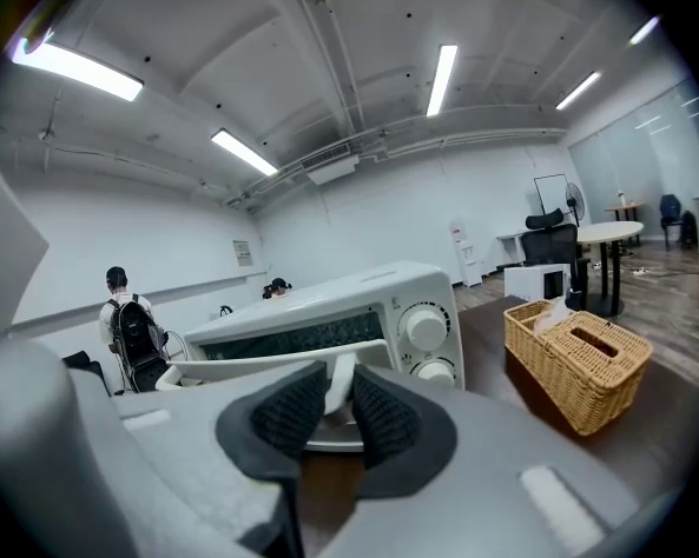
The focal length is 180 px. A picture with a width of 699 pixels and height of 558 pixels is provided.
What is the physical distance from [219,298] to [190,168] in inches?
86.61

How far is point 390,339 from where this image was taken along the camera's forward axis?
0.590 ft

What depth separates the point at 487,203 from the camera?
2.98m

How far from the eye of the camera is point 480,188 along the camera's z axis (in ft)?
9.75

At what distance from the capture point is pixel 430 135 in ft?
9.25

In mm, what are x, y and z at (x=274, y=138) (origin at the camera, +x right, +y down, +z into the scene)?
(-1240, -2364, 2362)

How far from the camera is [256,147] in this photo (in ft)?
7.78

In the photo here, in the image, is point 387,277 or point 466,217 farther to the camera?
point 466,217

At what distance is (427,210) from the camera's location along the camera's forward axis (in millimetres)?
3257

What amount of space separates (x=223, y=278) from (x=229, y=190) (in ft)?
5.42

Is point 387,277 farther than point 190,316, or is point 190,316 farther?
point 190,316

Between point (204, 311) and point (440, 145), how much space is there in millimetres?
5146

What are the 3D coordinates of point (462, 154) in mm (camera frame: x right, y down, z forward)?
(2399, -2589, 2940)

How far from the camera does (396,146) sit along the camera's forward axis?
9.785ft

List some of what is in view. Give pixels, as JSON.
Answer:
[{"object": "door handle", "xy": [337, 380]}]

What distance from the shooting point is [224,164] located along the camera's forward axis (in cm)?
232.0

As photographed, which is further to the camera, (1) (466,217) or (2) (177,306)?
(1) (466,217)

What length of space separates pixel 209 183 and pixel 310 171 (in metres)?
1.79
